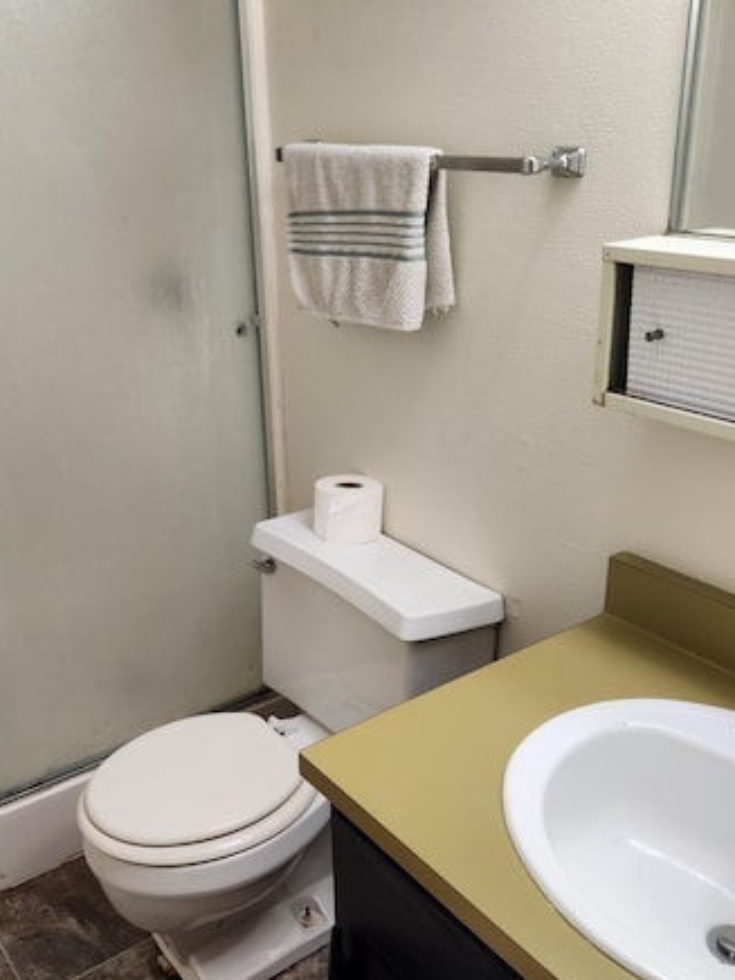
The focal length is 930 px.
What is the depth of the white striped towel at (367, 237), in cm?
147.2
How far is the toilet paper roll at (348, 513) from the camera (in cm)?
170.8
